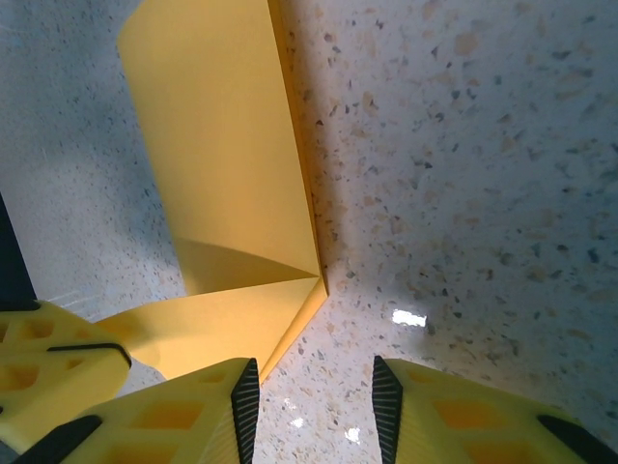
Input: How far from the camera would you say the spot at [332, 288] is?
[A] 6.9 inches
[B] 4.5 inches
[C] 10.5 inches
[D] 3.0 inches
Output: [B]
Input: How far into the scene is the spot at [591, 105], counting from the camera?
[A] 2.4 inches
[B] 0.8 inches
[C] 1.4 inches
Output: [A]
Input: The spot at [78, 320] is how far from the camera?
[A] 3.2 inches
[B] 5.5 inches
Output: [B]
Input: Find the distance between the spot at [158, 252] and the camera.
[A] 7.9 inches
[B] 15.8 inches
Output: [A]
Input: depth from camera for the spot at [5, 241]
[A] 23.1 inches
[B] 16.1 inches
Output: [A]
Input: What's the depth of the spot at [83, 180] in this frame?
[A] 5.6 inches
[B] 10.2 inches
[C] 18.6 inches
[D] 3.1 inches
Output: [B]
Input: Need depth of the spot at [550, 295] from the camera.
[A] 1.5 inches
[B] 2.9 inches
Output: [B]
